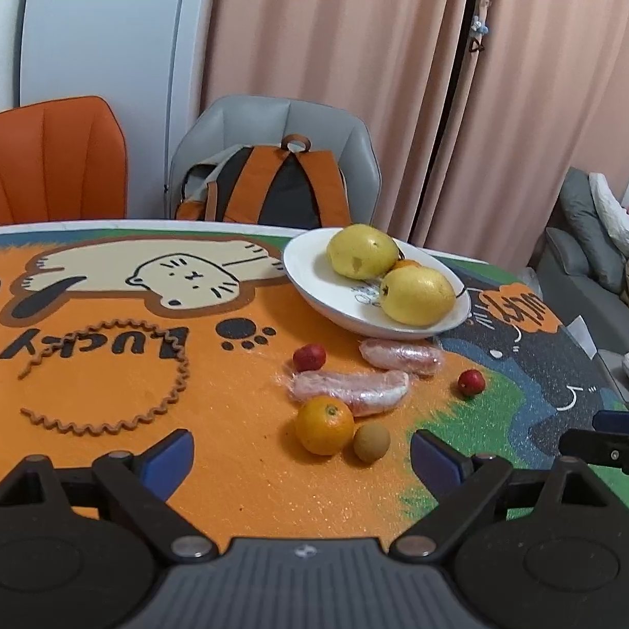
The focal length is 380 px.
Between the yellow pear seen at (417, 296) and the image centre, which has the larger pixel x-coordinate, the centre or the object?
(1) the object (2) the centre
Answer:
(1)
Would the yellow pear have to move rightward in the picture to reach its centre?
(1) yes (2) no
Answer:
(2)
